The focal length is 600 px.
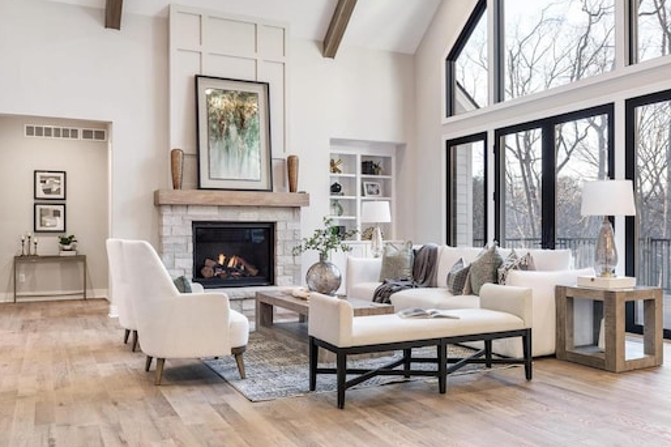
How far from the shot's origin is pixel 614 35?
226 inches

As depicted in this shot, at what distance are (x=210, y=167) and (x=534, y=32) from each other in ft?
12.8

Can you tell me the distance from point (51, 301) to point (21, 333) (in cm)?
271

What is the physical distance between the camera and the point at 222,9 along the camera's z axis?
698cm

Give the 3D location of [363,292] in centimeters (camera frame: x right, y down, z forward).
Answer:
(27, 67, 591)

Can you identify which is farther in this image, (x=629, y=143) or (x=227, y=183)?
(x=227, y=183)

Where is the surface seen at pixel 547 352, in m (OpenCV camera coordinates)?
(1.55, 0.94, 4.45)

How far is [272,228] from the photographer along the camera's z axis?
722 centimetres

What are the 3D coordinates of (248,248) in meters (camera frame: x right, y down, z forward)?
(-1.05, 0.31, 7.24)

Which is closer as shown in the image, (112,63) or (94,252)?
(112,63)

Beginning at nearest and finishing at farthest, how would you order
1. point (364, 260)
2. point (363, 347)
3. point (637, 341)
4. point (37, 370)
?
point (363, 347)
point (37, 370)
point (637, 341)
point (364, 260)

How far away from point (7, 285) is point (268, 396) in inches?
243

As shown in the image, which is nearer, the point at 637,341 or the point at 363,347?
the point at 363,347

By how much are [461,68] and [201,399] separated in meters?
5.81

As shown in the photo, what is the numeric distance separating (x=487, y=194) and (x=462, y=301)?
2.82 meters

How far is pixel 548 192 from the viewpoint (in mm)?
6412

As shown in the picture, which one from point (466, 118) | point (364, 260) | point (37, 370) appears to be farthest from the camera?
point (466, 118)

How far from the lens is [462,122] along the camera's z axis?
7562mm

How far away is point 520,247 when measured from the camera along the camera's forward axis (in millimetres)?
6810

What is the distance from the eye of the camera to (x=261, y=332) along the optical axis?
5413 millimetres

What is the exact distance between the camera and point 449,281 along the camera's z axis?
525 centimetres

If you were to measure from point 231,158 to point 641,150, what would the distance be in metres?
4.16

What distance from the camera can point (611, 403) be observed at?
3316mm
